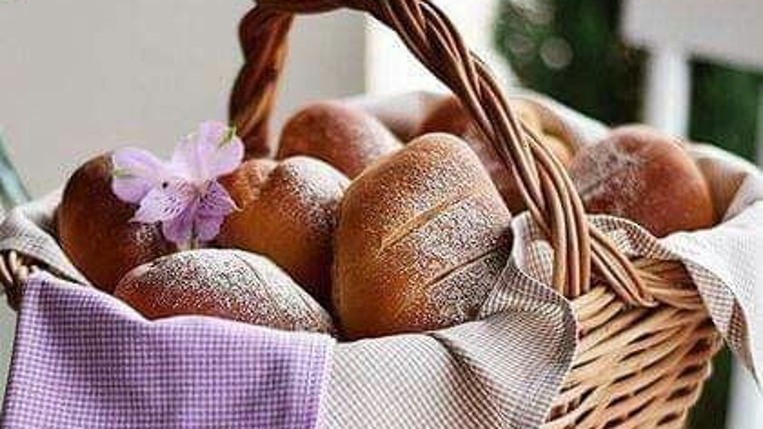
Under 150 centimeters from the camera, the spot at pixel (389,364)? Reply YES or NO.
YES.

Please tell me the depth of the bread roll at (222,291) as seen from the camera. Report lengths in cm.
122.1 centimeters.

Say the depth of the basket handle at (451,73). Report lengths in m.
1.233 meters.

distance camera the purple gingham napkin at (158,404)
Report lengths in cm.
115.5 centimeters.

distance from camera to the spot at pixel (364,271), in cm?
125.3 centimeters.

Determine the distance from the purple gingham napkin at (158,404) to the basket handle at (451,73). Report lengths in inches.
9.2 inches.

